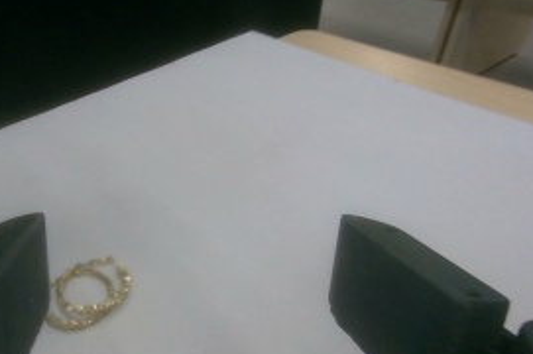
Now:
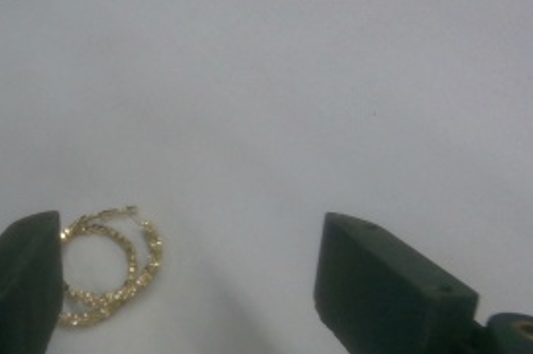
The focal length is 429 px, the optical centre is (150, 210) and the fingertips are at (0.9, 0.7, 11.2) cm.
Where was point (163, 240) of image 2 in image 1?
[131, 276]
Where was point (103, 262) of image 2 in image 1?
[91, 291]
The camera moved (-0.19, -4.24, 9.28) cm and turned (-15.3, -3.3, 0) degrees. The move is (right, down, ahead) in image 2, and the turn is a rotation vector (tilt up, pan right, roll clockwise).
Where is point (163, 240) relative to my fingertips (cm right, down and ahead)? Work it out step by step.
Match in image 1: (131, 276)
Lens distortion: small
With the camera's turn undone = (131, 276) rotated by (15.3, 3.3, 0) degrees = (156, 161)
Parallax in y = 161 - 240 = -79 px
Pixels from centre = 161 - 210 = -49 px
Depth = (focal length · move down - pixels from centre · move ahead) / parallax = (429 · (-4.24) - (-49) · 9.28) / (-79) = (-1818.96 - (-454.72)) / (-79) = -1364.24 / (-79) = 17.3 cm
Right of the camera = (x - centre x) · depth / focal length = (163 - 150) · 17.3 / 429 = 0.5 cm
Down from the camera = (y - centre y) · depth / focal length = (240 - 210) · 17.3 / 429 = 1.2 cm
Offset = (right, down, depth) - fingertips = (0.5, 1.2, 17.3) - (0.9, 0.7, 11.2) = (-0.4, 0.5, 6.1) cm
Between the fingers? no
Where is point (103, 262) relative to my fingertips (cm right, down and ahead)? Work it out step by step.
Match in image 1: (91, 291)
Lens distortion: small
With the camera's turn undone = (91, 291) rotated by (15.3, 3.3, 0) degrees = (117, 175)
Parallax in y = 175 - 262 = -87 px
Pixels from centre = 175 - 210 = -35 px
Depth = (focal length · move down - pixels from centre · move ahead) / parallax = (429 · (-4.24) - (-35) · 9.28) / (-87) = (-1818.96 - (-324.8)) / (-87) = -1494.16 / (-87) = 17.2 cm
Right of the camera = (x - centre x) · depth / focal length = (103 - 150) · 17.2 / 429 = -1.9 cm
Down from the camera = (y - centre y) · depth / focal length = (262 - 210) · 17.2 / 429 = 2.1 cm
Offset = (right, down, depth) - fingertips = (-1.9, 2.1, 17.2) - (0.9, 0.7, 11.2) = (-2.8, 1.4, 6.0) cm
Between the fingers? no
